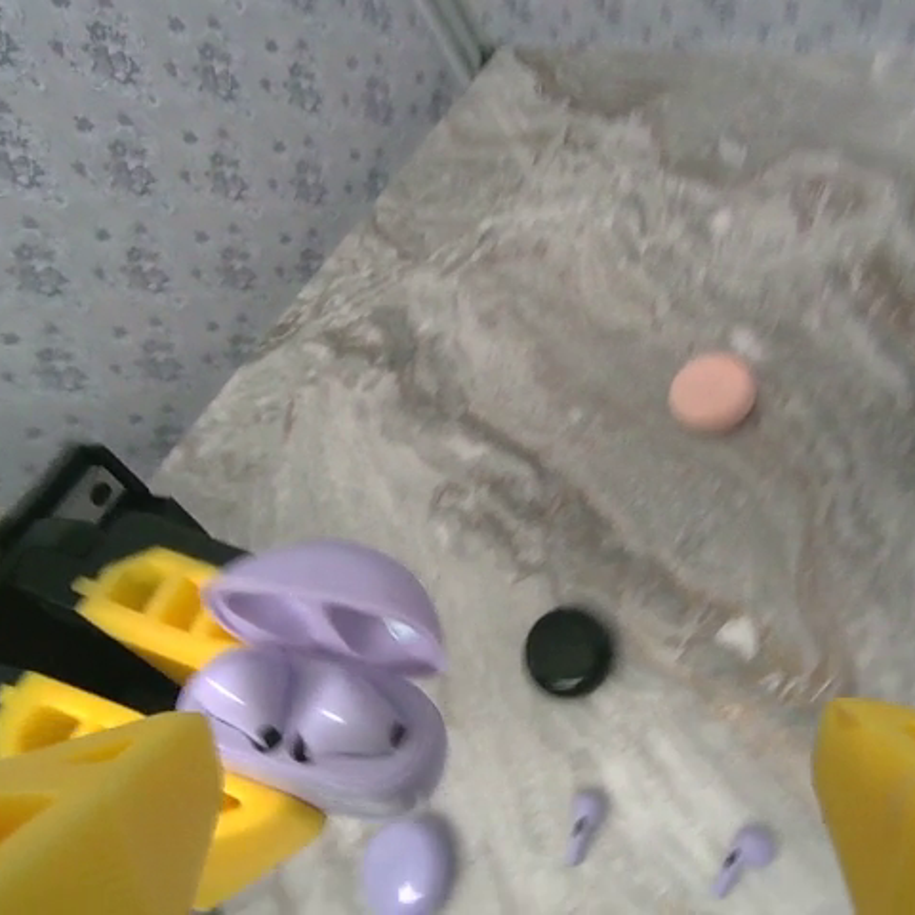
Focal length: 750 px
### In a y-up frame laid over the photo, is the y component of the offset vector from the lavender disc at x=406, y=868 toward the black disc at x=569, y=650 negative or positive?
positive

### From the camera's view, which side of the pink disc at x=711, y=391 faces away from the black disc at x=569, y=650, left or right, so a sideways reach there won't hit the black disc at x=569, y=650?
right

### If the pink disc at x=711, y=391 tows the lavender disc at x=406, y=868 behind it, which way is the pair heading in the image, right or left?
right

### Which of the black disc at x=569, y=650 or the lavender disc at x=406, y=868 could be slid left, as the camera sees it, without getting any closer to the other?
the lavender disc

